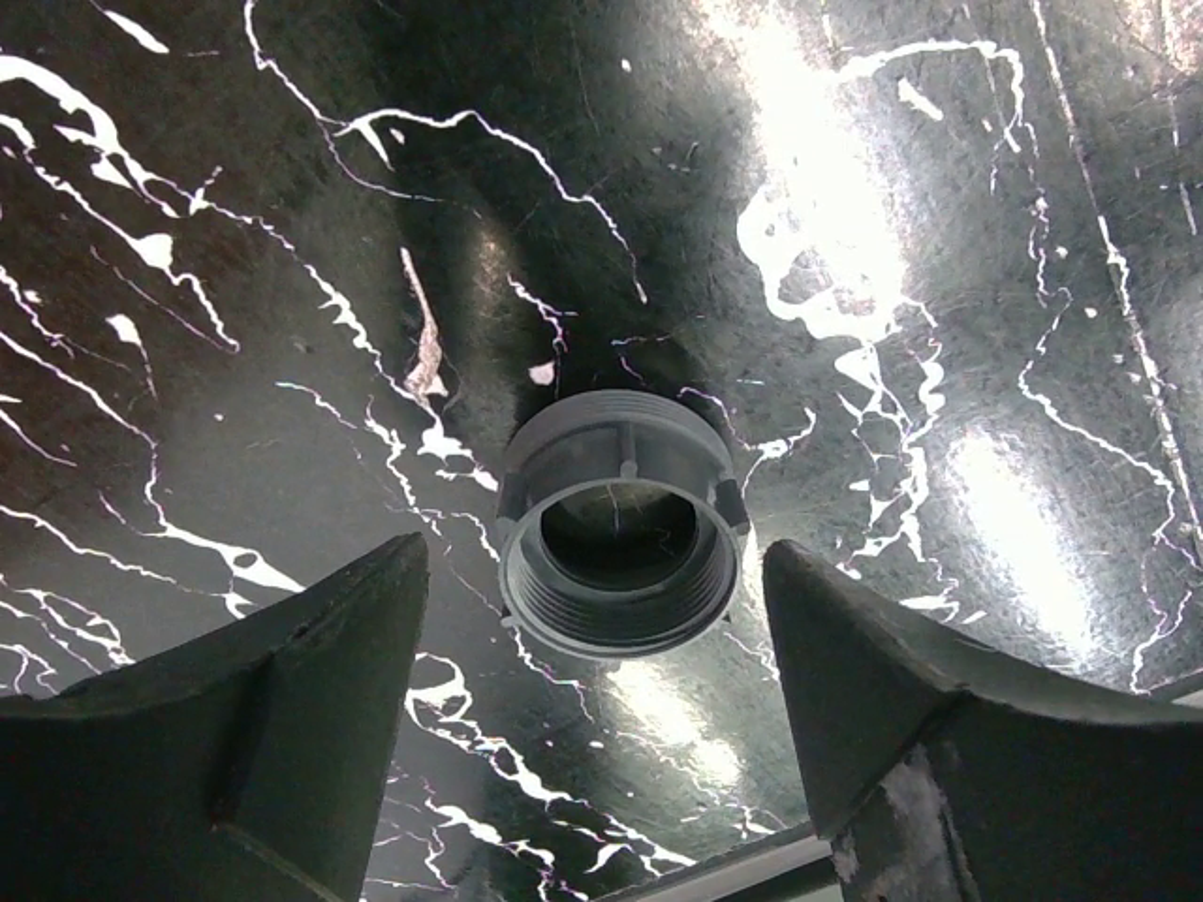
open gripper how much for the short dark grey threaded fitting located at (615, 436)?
About 5.3 cm
